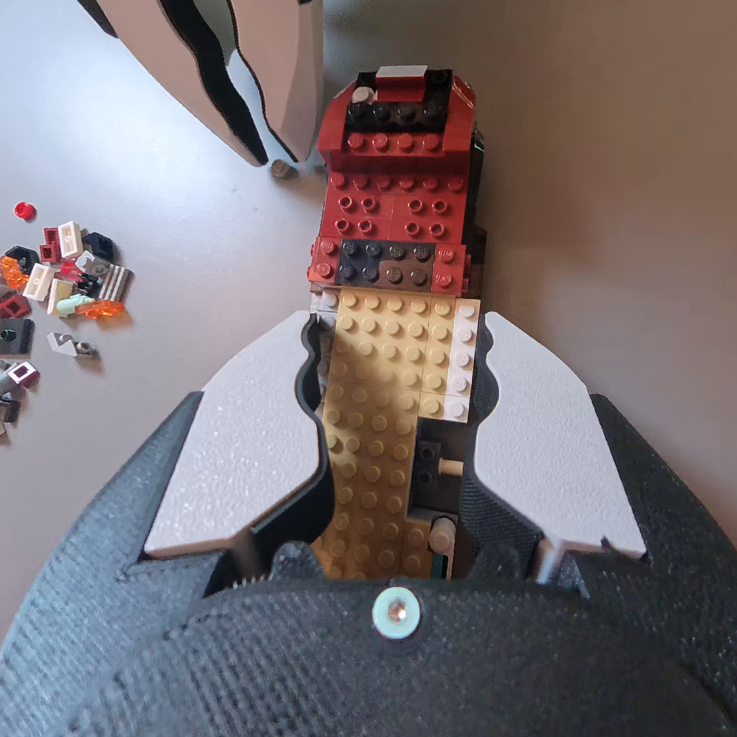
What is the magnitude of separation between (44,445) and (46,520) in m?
0.032

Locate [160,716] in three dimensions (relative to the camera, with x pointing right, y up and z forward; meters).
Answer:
(-0.021, -0.036, 0.046)

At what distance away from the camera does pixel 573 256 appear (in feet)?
0.448

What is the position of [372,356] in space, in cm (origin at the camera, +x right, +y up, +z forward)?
(0.2, 0.5, 13.3)

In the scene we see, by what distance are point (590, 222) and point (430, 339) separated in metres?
0.076

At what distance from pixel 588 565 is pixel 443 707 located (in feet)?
0.097

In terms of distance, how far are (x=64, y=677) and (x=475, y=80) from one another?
0.200 metres

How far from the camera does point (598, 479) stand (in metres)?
0.070

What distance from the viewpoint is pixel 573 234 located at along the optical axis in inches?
5.40

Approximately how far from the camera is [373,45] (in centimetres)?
16.2

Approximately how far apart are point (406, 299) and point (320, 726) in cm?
10.8

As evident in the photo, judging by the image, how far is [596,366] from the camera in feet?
0.436

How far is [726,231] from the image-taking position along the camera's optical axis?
0.406 feet

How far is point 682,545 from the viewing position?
0.060m

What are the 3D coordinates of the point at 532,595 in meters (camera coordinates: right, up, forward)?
(0.022, -0.029, 0.052)

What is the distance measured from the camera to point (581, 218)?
0.448 feet

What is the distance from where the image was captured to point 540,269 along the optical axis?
5.49 inches
